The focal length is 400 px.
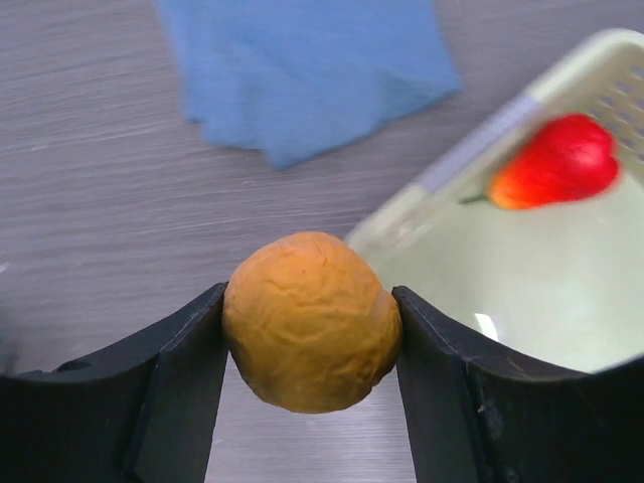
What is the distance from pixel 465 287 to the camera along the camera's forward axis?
11.40 inches

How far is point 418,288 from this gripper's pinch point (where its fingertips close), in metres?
0.166

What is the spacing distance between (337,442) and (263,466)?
0.061 metres

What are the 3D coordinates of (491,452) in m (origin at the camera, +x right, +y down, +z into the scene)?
(0.030, 0.035, 0.067)

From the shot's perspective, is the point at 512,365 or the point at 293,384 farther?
the point at 293,384

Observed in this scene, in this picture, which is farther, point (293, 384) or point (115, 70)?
point (115, 70)

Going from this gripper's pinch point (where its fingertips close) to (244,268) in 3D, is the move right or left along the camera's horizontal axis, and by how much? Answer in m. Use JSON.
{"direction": "left", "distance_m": 0.020}

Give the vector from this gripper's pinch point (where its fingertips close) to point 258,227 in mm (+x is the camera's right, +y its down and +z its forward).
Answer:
(-46, -33, 174)

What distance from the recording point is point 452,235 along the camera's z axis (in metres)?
0.295

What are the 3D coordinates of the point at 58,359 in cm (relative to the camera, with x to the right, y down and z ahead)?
(-22.5, 9.9, 34.2)

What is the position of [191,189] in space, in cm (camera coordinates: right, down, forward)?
(-10.7, -4.8, 33.8)

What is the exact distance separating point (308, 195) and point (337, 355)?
0.229 meters

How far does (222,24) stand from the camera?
1.030 feet

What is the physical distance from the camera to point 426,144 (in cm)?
30.8

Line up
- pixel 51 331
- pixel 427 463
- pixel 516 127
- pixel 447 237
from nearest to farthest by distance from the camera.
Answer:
pixel 427 463 < pixel 516 127 < pixel 447 237 < pixel 51 331

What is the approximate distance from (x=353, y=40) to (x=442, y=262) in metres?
0.181

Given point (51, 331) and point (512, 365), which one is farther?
point (51, 331)

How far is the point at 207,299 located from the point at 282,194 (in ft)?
0.675

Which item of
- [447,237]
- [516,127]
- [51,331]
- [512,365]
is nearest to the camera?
[512,365]

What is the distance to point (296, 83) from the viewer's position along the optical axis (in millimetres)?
298

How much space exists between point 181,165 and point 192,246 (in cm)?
7.2

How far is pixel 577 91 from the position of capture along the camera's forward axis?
23.8 cm

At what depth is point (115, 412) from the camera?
6.3 cm

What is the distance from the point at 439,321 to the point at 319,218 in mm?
216

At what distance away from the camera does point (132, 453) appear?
0.070 m

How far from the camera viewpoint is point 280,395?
106mm

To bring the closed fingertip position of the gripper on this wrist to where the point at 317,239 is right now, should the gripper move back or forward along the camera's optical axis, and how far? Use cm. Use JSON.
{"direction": "back", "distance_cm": 3.1}
